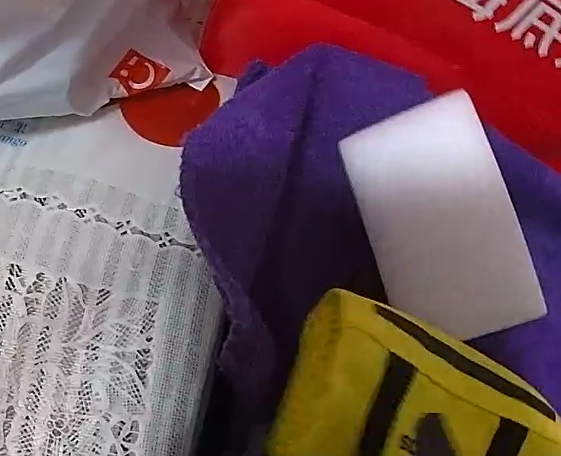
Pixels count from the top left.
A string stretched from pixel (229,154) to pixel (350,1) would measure 3.2 in.
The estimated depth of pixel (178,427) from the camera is 5.4 in.
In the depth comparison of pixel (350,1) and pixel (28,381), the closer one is pixel (28,381).
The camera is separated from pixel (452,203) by 6.0 in.
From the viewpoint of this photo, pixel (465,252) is 5.9 in away.
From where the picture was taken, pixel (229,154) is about 5.5 in away.
